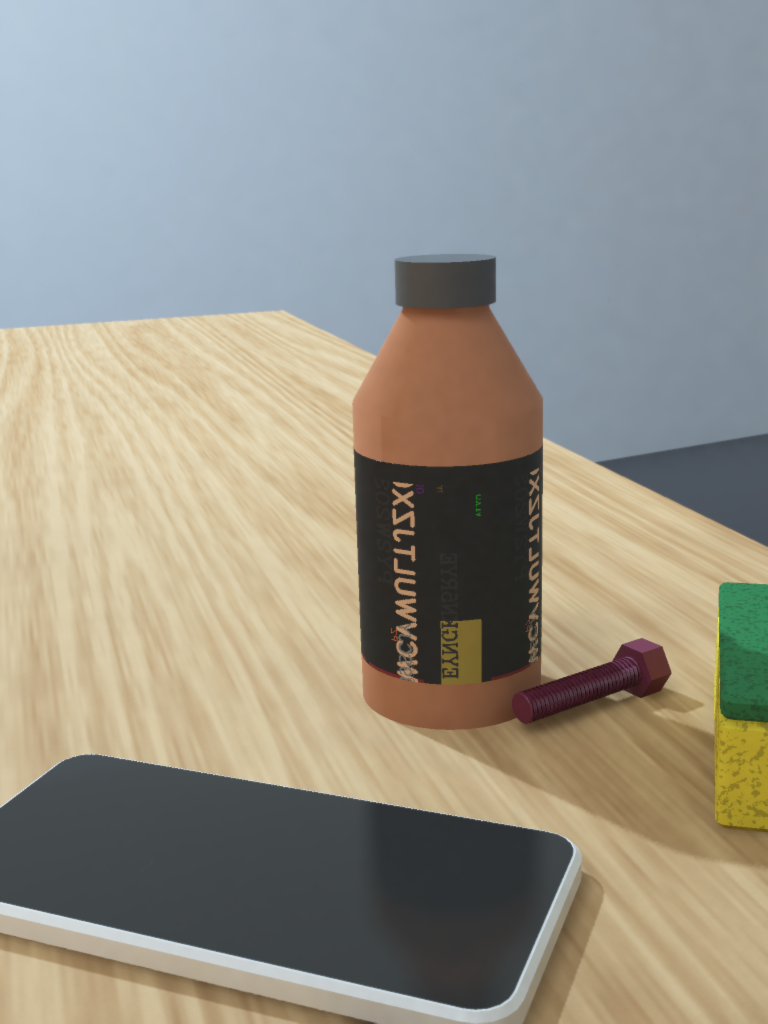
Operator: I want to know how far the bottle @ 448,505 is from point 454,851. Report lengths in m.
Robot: 0.103 m
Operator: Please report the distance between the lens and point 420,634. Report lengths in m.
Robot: 0.367 m
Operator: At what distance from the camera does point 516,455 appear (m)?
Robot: 0.357 m
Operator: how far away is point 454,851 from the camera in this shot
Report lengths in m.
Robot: 0.294 m
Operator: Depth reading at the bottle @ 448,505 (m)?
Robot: 0.354 m
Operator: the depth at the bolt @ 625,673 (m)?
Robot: 0.385 m
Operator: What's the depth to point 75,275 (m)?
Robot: 3.463 m
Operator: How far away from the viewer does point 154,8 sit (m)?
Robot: 3.390 m
